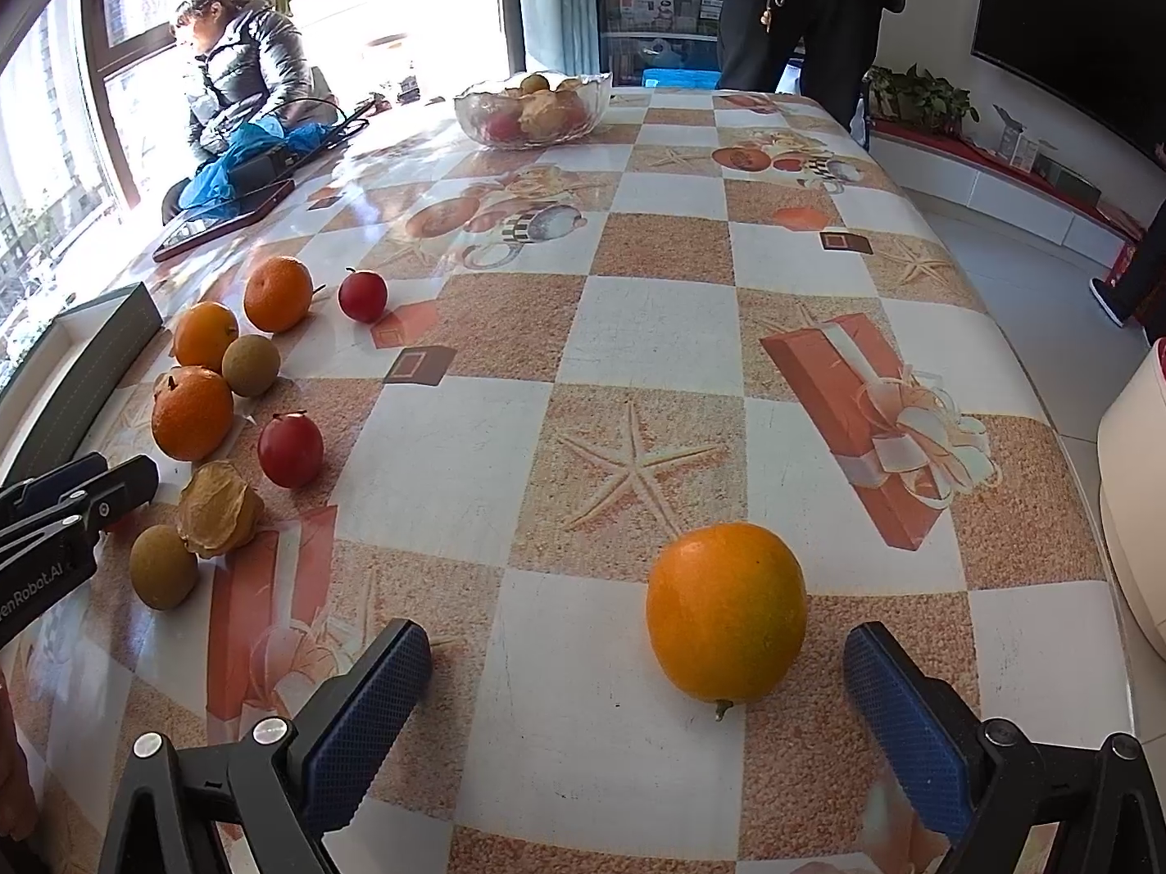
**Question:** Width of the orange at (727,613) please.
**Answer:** Approximately 33 millimetres.

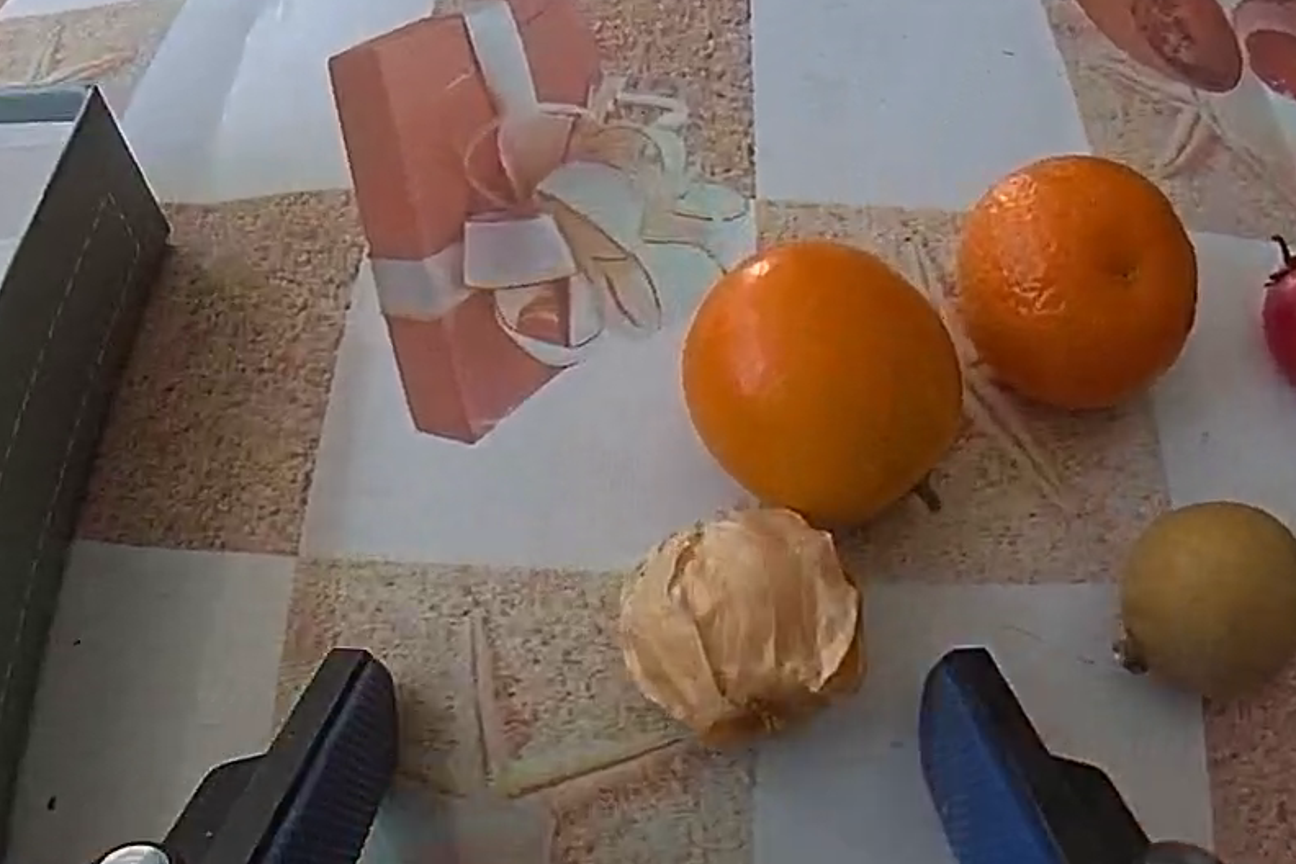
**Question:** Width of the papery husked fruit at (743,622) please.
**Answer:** Approximately 27 millimetres.

